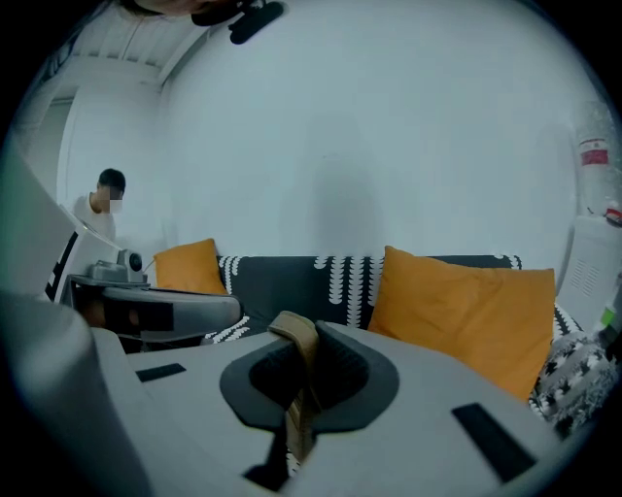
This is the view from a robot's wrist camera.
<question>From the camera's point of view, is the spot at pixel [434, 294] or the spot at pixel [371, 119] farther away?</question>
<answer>the spot at pixel [371, 119]</answer>
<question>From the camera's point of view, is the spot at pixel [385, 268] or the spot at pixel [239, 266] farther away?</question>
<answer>the spot at pixel [239, 266]</answer>
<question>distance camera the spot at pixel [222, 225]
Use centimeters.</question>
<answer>79.7 cm</answer>
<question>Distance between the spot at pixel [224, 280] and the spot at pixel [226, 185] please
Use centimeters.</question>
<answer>54.8 cm</answer>
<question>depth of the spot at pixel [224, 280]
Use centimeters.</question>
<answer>80.1 cm</answer>
